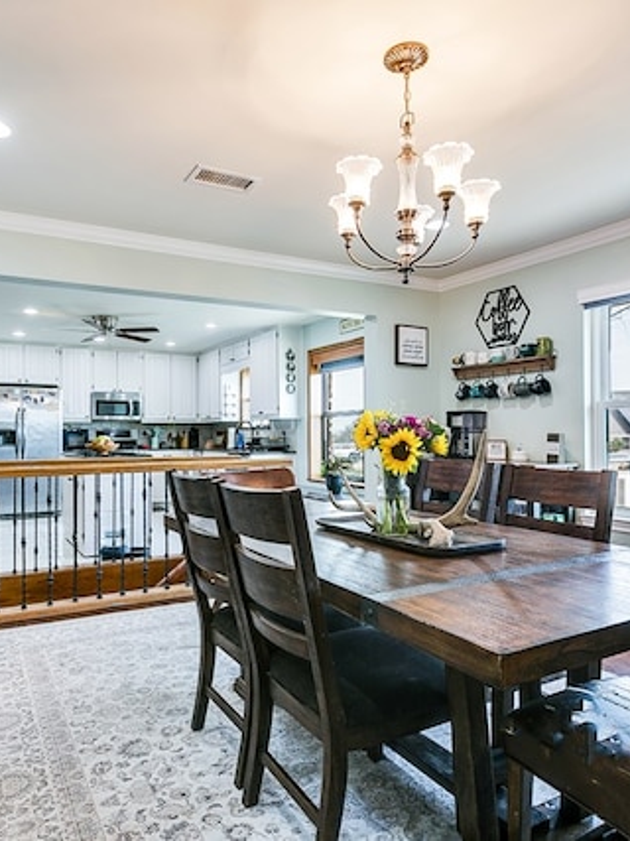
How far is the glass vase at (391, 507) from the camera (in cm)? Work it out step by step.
Edge pixels: (397, 475), (392, 534)
Real size ≈ 20.4 cm
Size in the image = √((397 - 392)² + (534 - 475)²) = 59 px
Focal length ≈ 580 px
Distance = focal length · real size / size in the image = 580 · 20.4 / 59 = 200.5 cm
